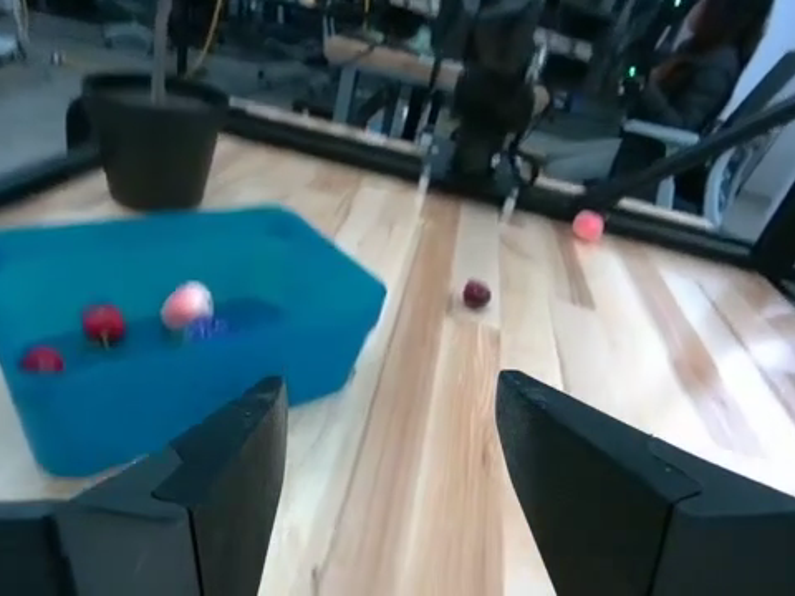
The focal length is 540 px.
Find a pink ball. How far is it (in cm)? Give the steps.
Pixel: (189, 303)
Endpoints: (162, 315), (209, 294)
Size in the image = √((209 - 162)² + (315 - 294)²) = 51 px
Actual size ≈ 3.1 cm
Depth = focal length · actual size / size in the image = 540 · 3.1 / 51 = 32.8 cm
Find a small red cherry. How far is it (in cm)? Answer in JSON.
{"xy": [476, 290], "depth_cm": 44.1}
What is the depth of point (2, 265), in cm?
27.4
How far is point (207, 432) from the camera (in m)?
0.077
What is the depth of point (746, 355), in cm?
46.5
